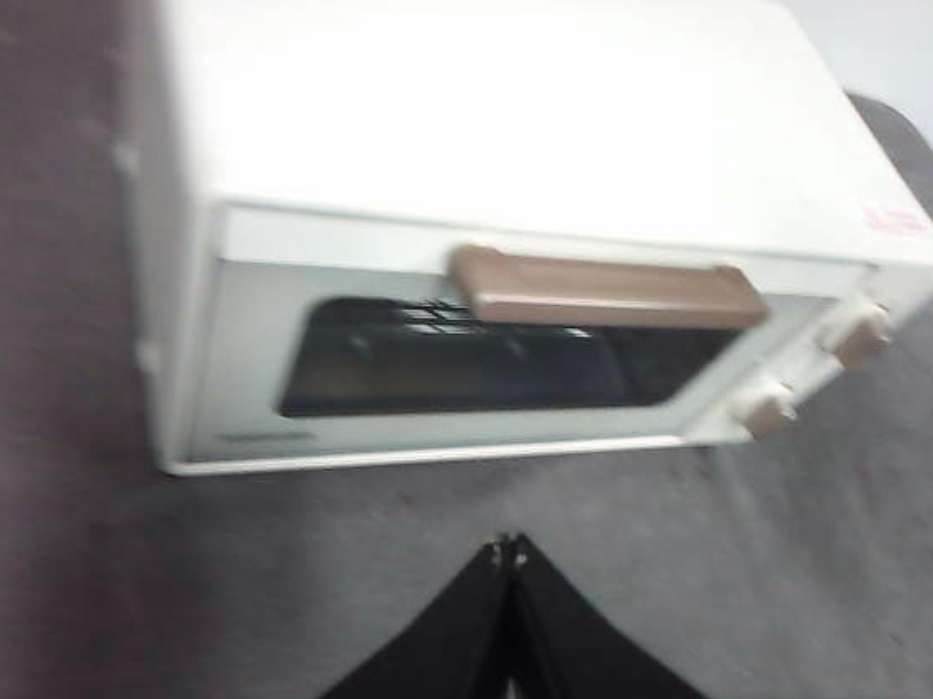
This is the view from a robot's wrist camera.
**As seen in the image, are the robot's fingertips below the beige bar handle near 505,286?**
yes

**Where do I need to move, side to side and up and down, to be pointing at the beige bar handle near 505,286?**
0.2 cm left / 1.8 cm up

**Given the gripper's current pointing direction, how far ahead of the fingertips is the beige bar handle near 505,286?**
15.0 cm

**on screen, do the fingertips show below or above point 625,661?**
above

